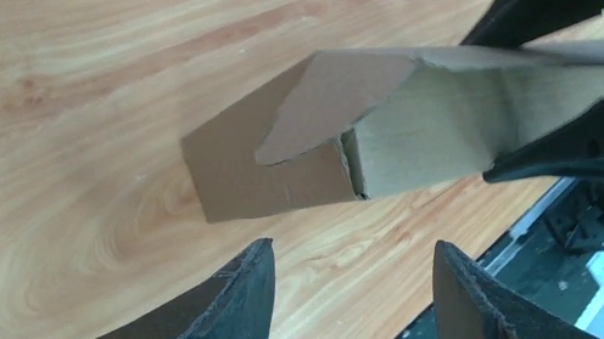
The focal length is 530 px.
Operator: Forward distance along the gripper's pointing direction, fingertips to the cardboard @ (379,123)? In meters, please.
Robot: about 0.071 meters
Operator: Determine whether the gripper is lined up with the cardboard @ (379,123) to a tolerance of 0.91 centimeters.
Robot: no
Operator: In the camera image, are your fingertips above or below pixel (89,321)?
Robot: above
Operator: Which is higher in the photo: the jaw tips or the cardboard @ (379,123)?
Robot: the cardboard @ (379,123)
